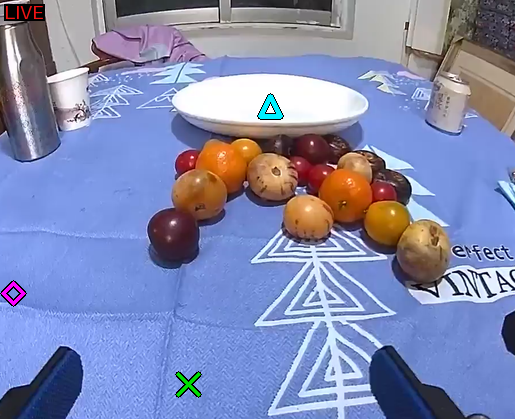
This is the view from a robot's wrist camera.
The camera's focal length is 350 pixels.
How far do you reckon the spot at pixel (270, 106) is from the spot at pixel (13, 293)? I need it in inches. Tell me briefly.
About 16.5 inches, straight-line.
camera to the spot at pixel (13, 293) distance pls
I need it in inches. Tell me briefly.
8.5 inches, roughly.
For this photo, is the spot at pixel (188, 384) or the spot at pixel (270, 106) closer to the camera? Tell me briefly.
The spot at pixel (188, 384), it seems.
